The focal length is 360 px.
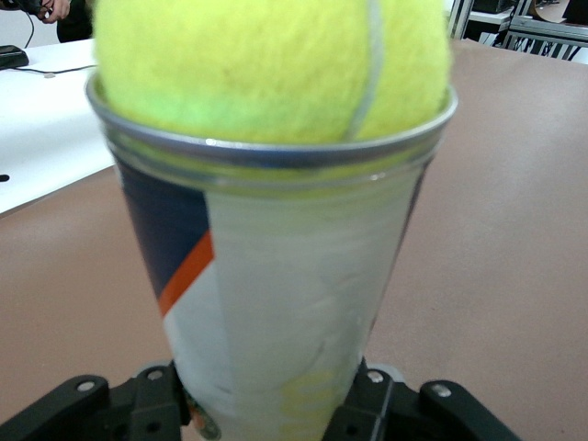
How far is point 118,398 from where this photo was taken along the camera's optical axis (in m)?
0.110

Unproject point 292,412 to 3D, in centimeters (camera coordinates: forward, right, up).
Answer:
(10.6, -0.1, -5.6)

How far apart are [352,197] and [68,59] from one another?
986 millimetres

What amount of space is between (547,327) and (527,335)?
2.1 cm

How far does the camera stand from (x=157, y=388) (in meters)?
0.109

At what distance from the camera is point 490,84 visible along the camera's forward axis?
75.6 cm

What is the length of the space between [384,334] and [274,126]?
24.0 cm

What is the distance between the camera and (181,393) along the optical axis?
120 millimetres

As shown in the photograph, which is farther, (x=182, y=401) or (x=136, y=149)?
(x=182, y=401)

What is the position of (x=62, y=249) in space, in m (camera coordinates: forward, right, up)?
(0.322, -0.215, -0.023)

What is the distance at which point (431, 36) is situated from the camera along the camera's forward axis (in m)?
0.066

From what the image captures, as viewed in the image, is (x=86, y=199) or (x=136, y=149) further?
(x=86, y=199)

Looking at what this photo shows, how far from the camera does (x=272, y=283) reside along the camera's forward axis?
79mm

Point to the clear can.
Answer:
(276, 303)

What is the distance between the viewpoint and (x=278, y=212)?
6.9 centimetres

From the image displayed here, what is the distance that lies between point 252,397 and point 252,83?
84 millimetres

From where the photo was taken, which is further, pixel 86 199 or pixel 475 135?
pixel 475 135

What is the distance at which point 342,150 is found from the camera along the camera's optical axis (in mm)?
66
